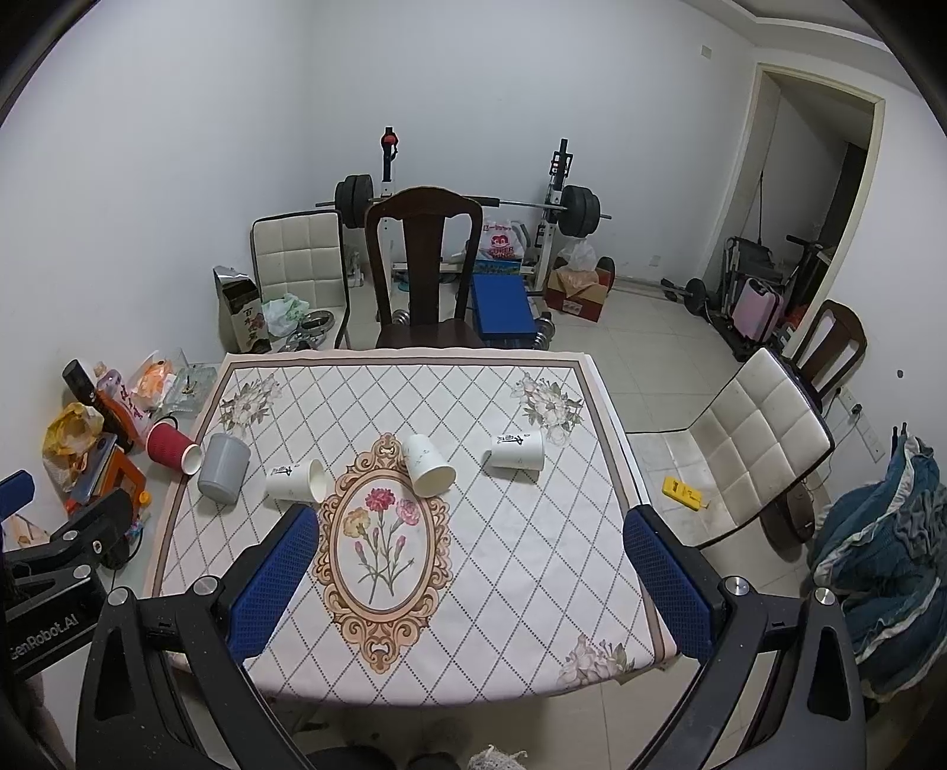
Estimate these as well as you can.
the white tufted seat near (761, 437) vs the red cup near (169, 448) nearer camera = red cup
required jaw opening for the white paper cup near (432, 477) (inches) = 2
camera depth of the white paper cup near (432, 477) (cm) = 55
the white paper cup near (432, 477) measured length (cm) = 10
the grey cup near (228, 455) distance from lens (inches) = 20
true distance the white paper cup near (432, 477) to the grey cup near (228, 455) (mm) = 356
